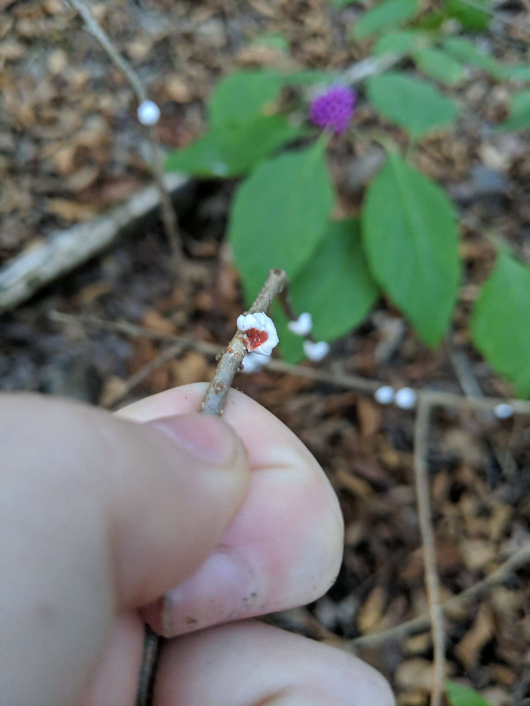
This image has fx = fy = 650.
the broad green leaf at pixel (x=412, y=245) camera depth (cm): 35.2
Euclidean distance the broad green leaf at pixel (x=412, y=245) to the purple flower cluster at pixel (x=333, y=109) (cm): 10.4
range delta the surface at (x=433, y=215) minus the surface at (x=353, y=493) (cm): -5.5
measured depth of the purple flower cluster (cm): 39.0
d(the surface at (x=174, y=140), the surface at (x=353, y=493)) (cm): 32.7
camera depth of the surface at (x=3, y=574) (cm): 17.1
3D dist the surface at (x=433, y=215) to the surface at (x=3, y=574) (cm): 28.3
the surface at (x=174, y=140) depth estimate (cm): 54.5
